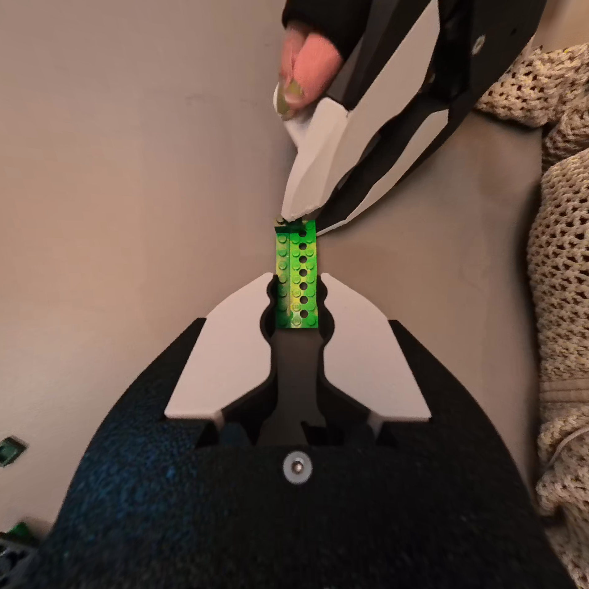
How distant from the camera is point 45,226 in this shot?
11.8cm

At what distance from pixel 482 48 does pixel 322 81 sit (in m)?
0.070

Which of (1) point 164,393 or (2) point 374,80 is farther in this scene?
(2) point 374,80

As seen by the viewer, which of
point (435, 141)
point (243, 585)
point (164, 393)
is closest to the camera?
point (243, 585)

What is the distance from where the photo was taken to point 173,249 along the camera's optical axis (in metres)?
0.134

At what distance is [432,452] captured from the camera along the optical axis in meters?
0.056

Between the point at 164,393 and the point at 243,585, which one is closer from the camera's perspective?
the point at 243,585

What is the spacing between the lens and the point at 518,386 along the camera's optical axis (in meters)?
0.195

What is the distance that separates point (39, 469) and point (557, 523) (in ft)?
1.006

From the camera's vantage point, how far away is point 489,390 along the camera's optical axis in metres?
0.186

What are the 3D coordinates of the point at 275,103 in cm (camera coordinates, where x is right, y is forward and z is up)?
(-1.0, 13.0, 10.0)

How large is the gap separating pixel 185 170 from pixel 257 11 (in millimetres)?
131

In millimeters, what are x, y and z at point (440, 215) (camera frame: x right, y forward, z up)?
(115, 196, 62)

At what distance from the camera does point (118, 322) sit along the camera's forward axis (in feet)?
0.399

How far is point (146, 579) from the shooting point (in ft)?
0.122

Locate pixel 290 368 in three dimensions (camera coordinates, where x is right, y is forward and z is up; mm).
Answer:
(-2, 144, -43)

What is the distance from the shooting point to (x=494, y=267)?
0.206 metres

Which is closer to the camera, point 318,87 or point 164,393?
point 164,393

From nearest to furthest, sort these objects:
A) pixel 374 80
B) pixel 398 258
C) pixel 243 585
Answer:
pixel 243 585
pixel 374 80
pixel 398 258

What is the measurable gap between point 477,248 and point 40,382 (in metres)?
0.288

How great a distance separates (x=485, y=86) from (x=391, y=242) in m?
0.090

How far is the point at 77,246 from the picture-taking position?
12.1cm

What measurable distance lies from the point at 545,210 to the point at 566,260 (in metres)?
0.052
